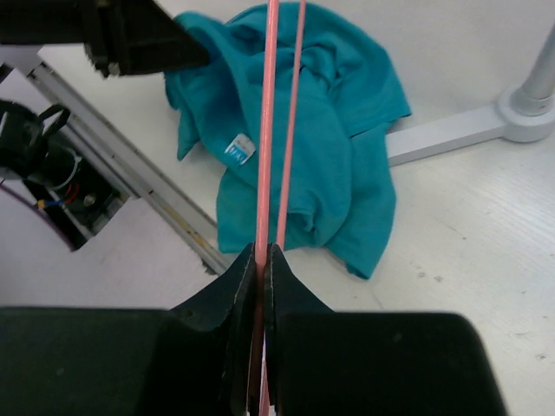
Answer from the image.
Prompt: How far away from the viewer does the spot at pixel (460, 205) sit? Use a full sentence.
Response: From where the picture was taken, the spot at pixel (460, 205) is about 34 centimeters away.

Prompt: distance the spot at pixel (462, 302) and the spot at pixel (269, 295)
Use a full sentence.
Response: The direct distance between the spot at pixel (462, 302) and the spot at pixel (269, 295) works out to 30 centimeters.

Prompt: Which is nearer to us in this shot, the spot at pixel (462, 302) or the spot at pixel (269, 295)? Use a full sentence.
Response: The nearer to the camera, of the spot at pixel (462, 302) and the spot at pixel (269, 295), is the spot at pixel (269, 295).

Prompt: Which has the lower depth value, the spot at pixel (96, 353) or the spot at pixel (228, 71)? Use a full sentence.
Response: Between the spot at pixel (96, 353) and the spot at pixel (228, 71), the one more in the foreground is the spot at pixel (96, 353).

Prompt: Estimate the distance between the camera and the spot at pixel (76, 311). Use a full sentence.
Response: In this image, the depth of the spot at pixel (76, 311) is roughly 3 centimeters.

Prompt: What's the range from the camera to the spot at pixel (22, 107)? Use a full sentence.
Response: The distance from the camera to the spot at pixel (22, 107) is 41 centimeters.

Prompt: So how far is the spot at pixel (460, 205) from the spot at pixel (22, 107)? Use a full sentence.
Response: The straight-line distance between the spot at pixel (460, 205) and the spot at pixel (22, 107) is 51 centimeters.

